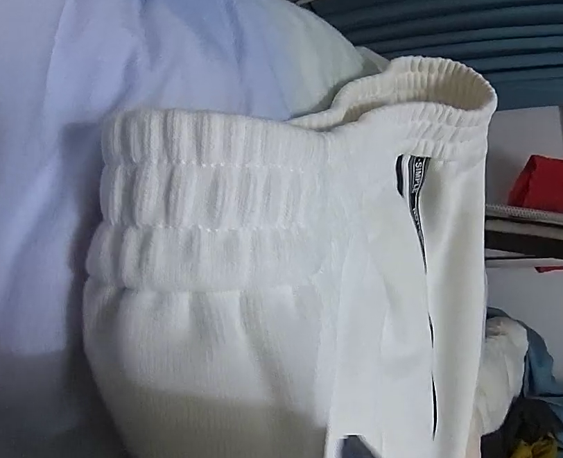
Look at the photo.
Distance of the spot at pixel x=481, y=370 from the lens?
1. 1.19m
2. 4.27m
3. 8.10m
4. 2.26m
1
At what distance from the camera does the spot at pixel x=524, y=293 appear?
1. 0.80m
2. 1.62m
2
Which has more distance from the camera: the spot at pixel x=562, y=244 or the spot at pixel x=420, y=30?
1. the spot at pixel x=420, y=30
2. the spot at pixel x=562, y=244
1
Can you tell how far the spot at pixel x=520, y=158 is from the camera?
1. 3.52m
2. 1.63m
3. 7.58m
4. 0.76m
2
Estimate how far from the lens the spot at pixel x=533, y=265 is.
1. 1.60m
2. 2.37m
1
